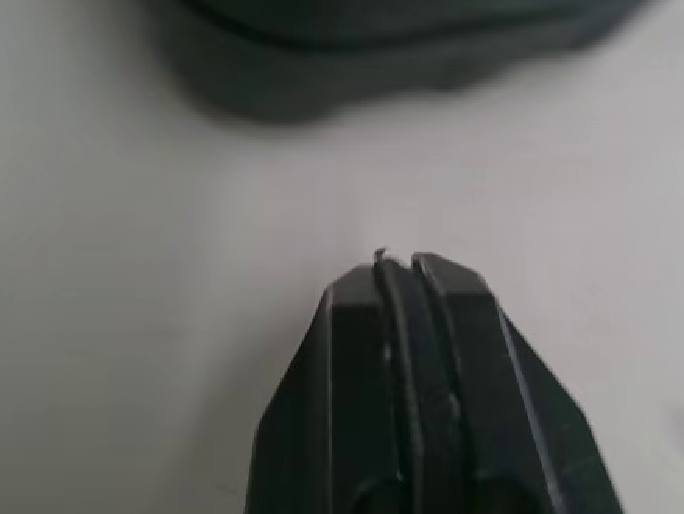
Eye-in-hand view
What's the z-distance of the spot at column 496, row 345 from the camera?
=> About 0.066 metres.
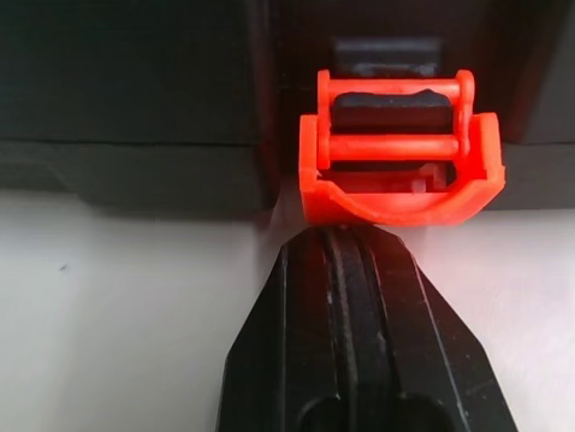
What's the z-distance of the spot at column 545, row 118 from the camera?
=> About 0.068 metres.
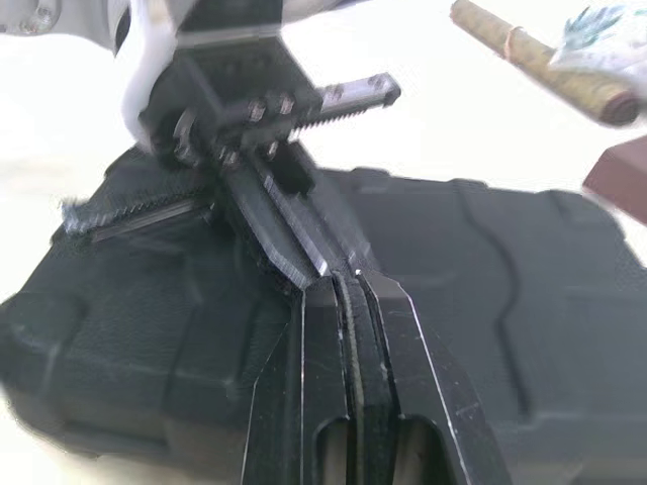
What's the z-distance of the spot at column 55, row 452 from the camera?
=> About 0.132 metres.
